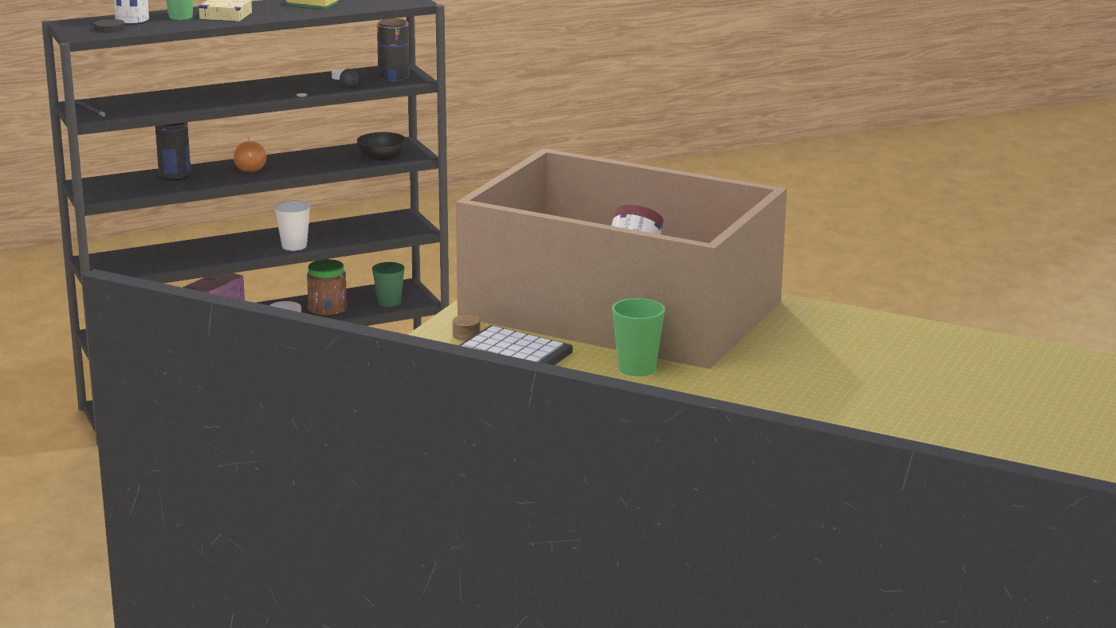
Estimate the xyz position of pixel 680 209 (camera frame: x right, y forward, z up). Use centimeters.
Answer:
(17.4, 289.6, 14.8)

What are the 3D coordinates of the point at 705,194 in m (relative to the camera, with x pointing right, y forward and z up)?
(0.208, 2.869, 0.169)

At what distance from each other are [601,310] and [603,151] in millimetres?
3190

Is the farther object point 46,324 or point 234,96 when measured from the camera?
point 46,324

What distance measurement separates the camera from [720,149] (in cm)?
603.5

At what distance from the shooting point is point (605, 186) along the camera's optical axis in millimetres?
2939

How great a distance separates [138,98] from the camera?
13.632 feet

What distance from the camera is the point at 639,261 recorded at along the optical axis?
8.751ft

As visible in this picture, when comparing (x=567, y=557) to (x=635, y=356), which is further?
(x=635, y=356)

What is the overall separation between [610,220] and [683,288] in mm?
332

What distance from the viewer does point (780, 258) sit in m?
2.852

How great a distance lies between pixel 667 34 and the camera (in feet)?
19.103

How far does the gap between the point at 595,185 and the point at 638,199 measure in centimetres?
7.1

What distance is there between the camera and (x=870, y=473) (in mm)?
1791

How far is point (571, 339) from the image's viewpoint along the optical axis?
2.758 metres

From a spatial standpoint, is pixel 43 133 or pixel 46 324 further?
pixel 43 133

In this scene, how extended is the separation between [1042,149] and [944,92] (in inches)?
15.14
